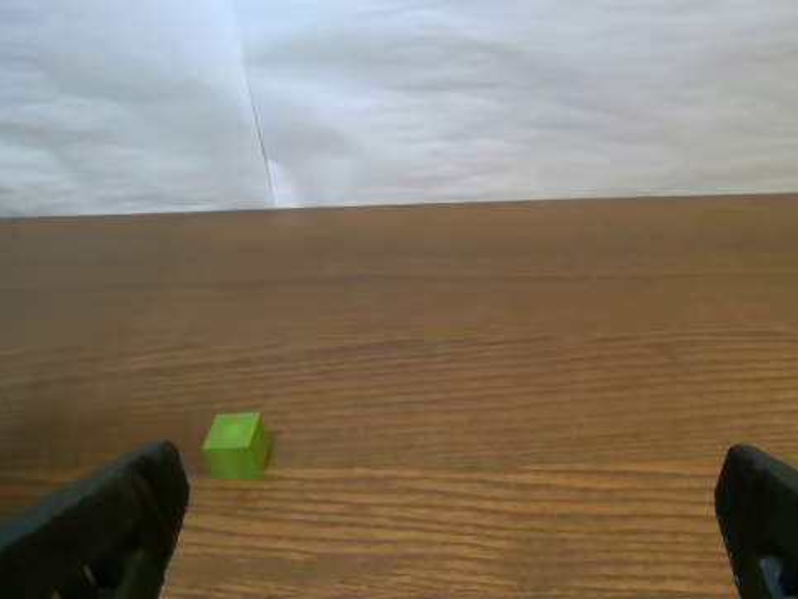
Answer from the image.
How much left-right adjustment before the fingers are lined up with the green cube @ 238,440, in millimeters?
Left: 123 mm.
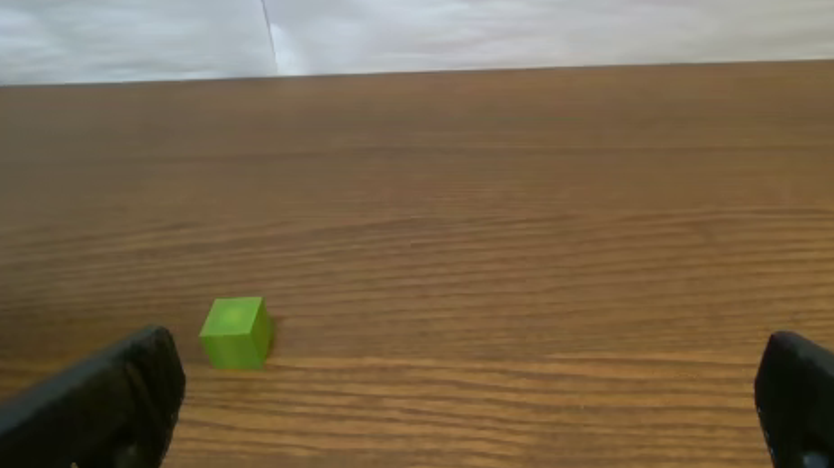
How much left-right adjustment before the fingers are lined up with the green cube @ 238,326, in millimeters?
Left: 123 mm.
